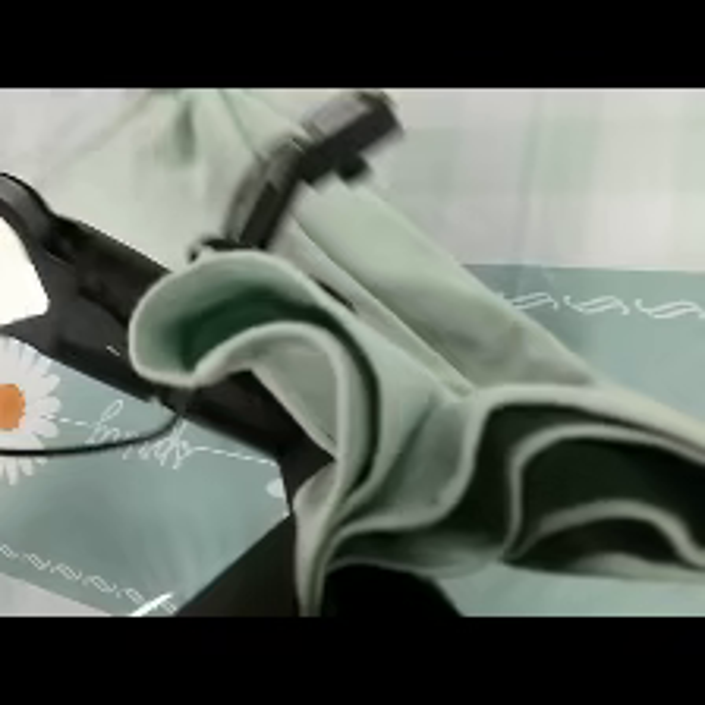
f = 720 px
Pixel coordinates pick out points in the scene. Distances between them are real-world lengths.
> how far apart the spot at column 174, row 514 and the spot at column 73, row 155
Tell me briefly.
It's about 11.5 inches.
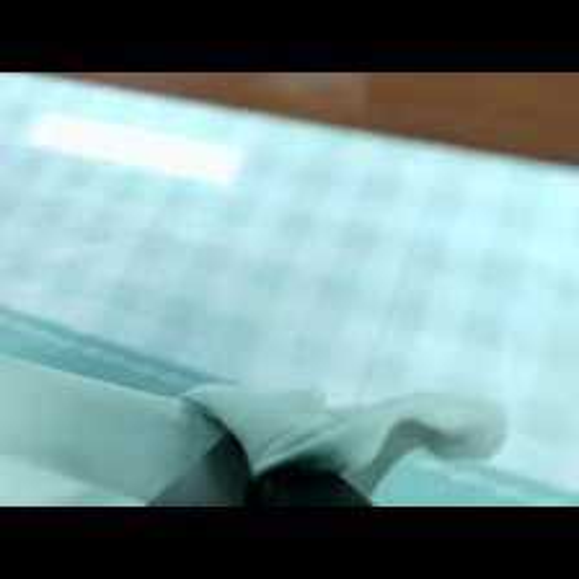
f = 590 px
> how far apart the spot at column 494, row 466 and the spot at column 559, row 205
Tell me briefly.
It's about 11.4 inches.
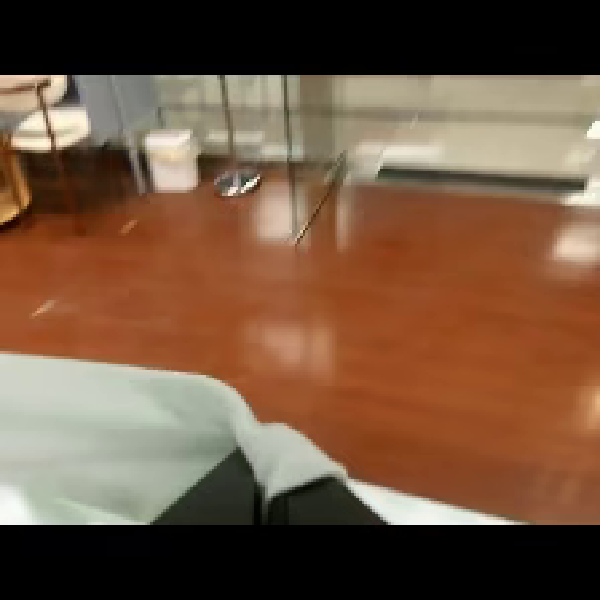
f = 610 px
> how far apart the spot at column 304, row 496 and the spot at column 229, row 470
Tell me briefly.
It's about 1.0 inches.
